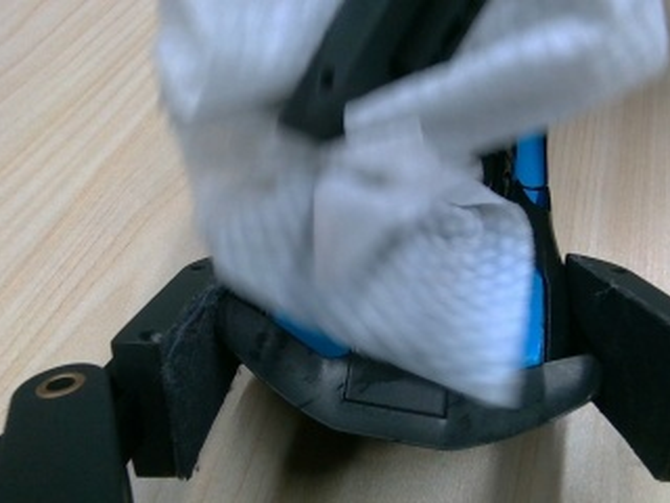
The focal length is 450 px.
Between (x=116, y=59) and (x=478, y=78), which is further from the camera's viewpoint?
(x=116, y=59)

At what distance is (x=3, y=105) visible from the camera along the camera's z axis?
164 mm

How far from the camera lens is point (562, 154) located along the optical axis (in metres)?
0.14

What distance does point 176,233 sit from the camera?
132 mm

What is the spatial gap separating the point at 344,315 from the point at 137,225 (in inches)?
3.55

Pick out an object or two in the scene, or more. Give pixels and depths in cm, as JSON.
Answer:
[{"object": "wipe", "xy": [388, 229], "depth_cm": 6.2}]

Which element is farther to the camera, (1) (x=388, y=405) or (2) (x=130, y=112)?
(2) (x=130, y=112)

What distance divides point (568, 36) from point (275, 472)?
97mm

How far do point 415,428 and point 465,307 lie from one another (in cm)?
1.9

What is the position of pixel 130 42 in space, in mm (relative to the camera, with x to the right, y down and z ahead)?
(-80, -81, 180)

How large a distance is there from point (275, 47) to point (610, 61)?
1.81 inches

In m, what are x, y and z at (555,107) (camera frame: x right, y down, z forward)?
(0.032, -0.021, 0.064)

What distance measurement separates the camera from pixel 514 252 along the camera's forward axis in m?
0.07

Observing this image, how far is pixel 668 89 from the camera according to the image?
0.16 m

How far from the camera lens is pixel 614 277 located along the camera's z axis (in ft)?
0.24

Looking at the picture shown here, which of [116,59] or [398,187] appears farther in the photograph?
[116,59]

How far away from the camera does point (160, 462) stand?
0.07m

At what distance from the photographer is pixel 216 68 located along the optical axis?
0.06 meters
